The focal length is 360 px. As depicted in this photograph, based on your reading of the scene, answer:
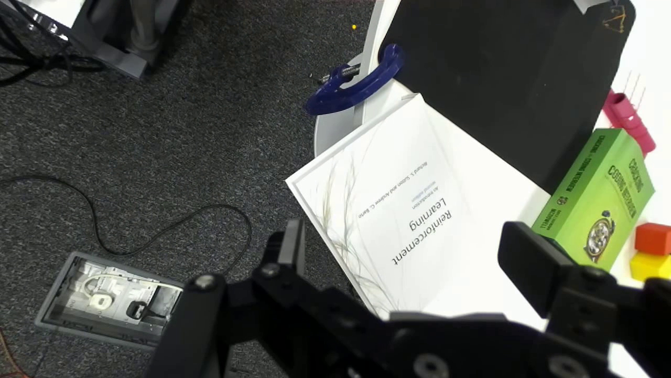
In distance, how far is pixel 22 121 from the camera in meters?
0.864

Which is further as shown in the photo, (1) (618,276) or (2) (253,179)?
(2) (253,179)

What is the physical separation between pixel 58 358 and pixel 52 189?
1.515ft

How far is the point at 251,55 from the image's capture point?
106.2 centimetres

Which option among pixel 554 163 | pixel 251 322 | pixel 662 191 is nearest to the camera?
pixel 251 322

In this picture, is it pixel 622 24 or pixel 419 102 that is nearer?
pixel 419 102

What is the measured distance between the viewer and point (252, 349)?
1195 millimetres

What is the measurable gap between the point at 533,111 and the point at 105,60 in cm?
90.5

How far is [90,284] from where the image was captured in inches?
38.64

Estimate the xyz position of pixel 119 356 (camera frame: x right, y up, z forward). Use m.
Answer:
(-0.606, -0.482, 1.031)

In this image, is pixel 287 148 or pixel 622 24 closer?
pixel 622 24

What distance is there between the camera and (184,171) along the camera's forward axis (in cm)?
102.6

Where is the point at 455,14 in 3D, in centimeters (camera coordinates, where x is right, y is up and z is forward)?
(16.1, 22.3, 46.1)

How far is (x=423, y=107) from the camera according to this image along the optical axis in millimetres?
412

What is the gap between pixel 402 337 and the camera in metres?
0.080

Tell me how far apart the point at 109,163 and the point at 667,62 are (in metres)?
1.275

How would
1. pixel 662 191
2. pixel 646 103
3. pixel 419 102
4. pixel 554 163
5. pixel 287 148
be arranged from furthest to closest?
pixel 287 148 → pixel 662 191 → pixel 646 103 → pixel 554 163 → pixel 419 102

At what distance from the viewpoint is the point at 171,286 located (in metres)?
1.052

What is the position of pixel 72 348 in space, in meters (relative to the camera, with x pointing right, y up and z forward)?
(-0.704, -0.437, 0.979)

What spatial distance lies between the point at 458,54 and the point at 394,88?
0.111 m

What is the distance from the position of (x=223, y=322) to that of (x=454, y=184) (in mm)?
399

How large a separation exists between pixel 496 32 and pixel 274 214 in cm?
83.3

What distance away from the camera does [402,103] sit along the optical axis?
419 millimetres
